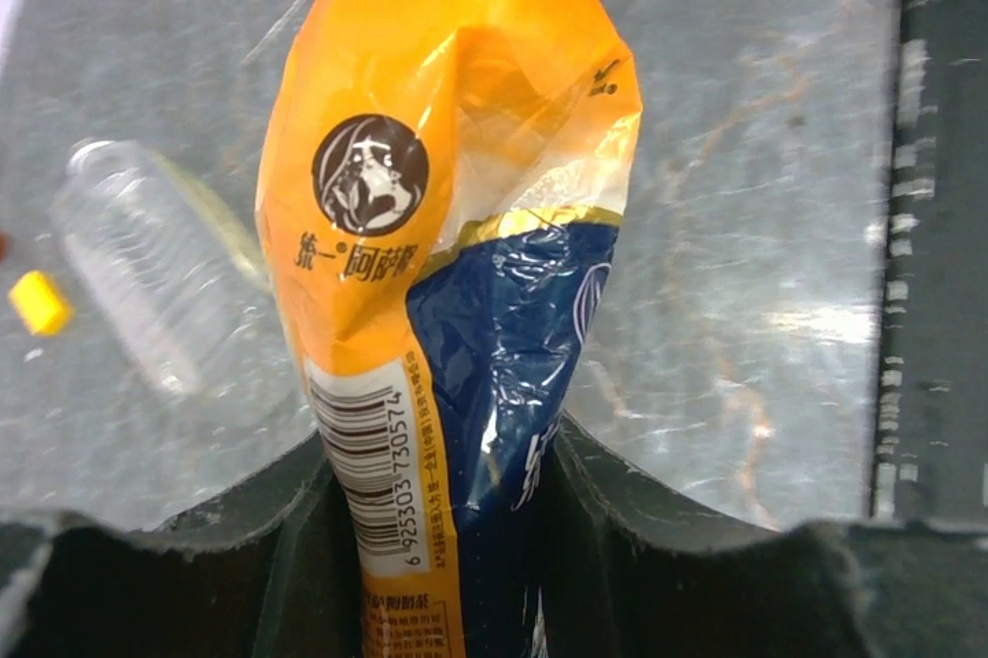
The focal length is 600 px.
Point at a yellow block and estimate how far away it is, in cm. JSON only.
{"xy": [41, 305], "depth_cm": 44.2}
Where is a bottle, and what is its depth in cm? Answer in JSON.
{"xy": [162, 252], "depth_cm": 33.5}
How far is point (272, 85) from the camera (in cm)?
42.5
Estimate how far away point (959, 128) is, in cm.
27.7
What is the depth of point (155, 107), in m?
0.461
